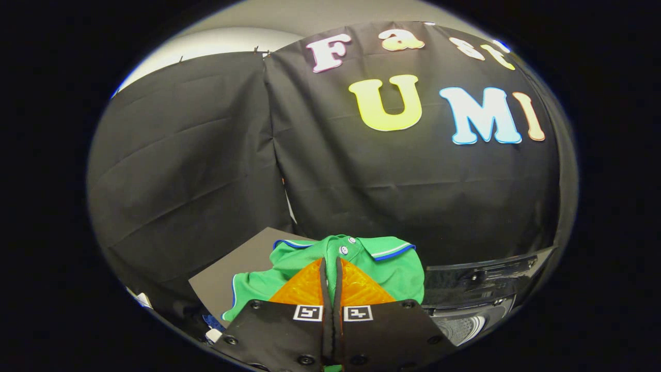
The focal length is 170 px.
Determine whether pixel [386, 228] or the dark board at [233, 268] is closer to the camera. the dark board at [233, 268]
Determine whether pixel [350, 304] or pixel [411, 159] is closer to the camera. pixel [350, 304]
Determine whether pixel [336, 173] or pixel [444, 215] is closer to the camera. pixel [444, 215]
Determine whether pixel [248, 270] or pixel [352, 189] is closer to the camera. pixel [248, 270]
